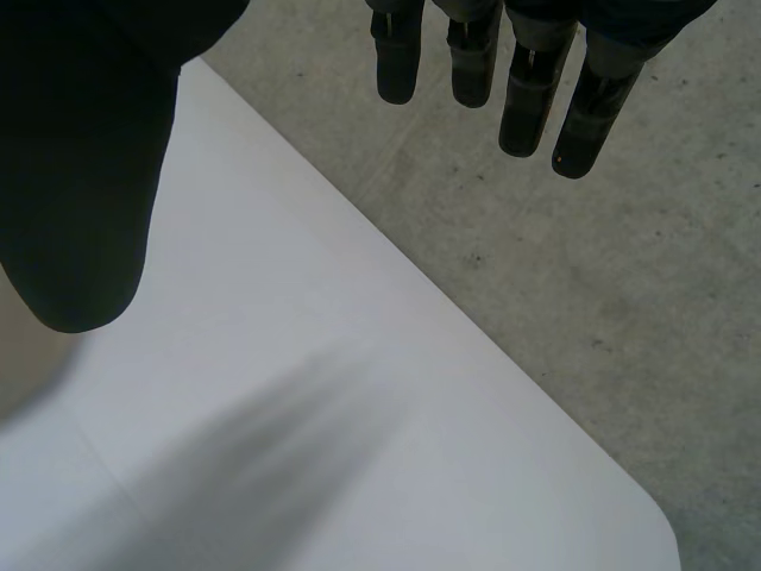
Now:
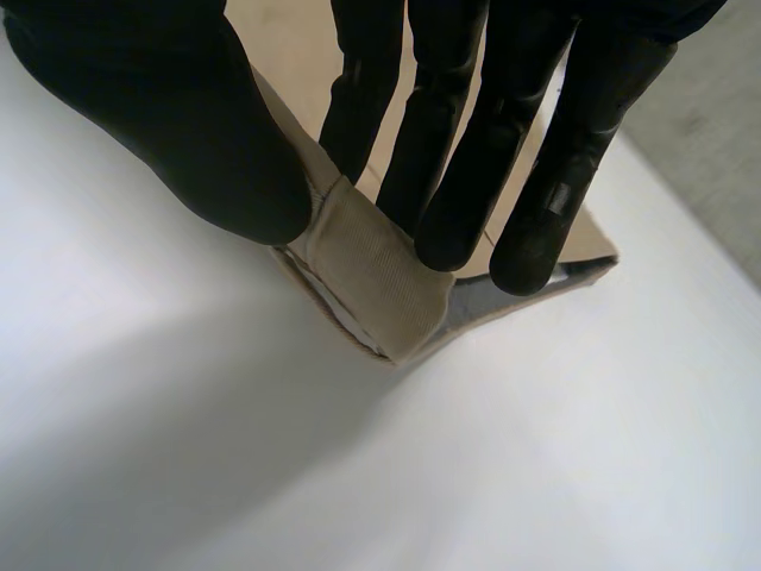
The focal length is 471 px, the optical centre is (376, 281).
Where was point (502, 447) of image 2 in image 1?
out of view
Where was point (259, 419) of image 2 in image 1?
out of view
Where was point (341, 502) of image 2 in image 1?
out of view
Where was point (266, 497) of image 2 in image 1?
out of view
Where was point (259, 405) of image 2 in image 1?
out of view
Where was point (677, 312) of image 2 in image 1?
[475, 462]
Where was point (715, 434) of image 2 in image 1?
out of view
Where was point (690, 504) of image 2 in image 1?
out of view
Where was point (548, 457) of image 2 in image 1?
out of view
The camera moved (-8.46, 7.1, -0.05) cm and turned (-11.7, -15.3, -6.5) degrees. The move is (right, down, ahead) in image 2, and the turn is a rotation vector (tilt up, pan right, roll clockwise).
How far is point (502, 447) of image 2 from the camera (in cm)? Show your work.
Same point in image 1: out of view, so can't triangulate
Depth ≈ 24.9 cm
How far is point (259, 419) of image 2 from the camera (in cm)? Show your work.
Same point in image 1: out of view, so can't triangulate
Depth ≈ 19.4 cm
